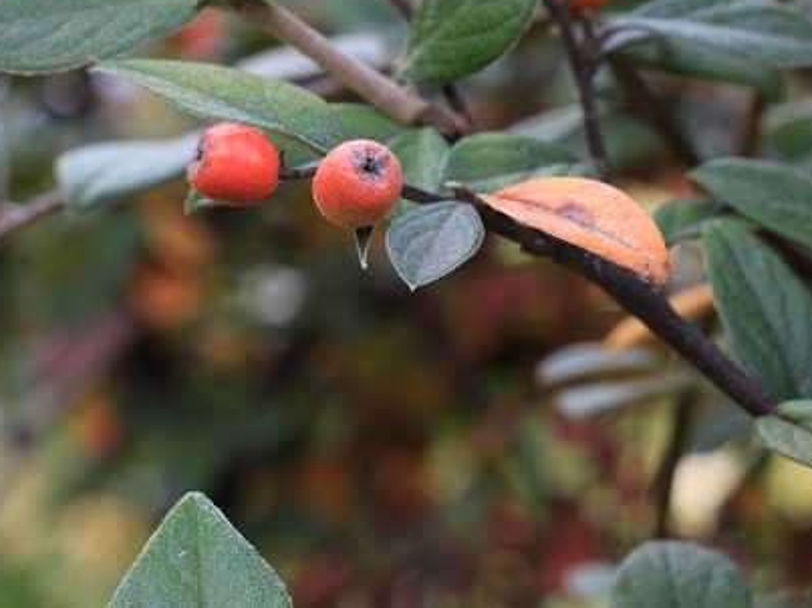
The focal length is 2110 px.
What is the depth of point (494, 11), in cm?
19.3
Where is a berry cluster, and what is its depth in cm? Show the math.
Position in the image: (333, 184)
Endpoints: (192, 160), (399, 190)
Apparent size = sqrt((399 - 192)^2 + (190 - 160)^2) = 209 px
True size ≈ 1.7 cm
Distance = focal length * true size / apparent size = 2110 * 1.7 / 209 = 17.2 cm
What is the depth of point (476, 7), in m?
0.194
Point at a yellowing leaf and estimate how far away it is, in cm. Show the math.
Position in the image: (589, 222)
Endpoints: (480, 194), (669, 254)
Apparent size = sqrt((669 - 480)^2 + (254 - 194)^2) = 198 px
True size ≈ 1.6 cm
Distance = focal length * true size / apparent size = 2110 * 1.6 / 198 = 17.1 cm
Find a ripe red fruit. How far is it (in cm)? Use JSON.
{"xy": [234, 166], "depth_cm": 17.0}
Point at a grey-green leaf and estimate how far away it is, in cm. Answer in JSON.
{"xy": [63, 19], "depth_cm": 19.2}
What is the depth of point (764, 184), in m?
0.213
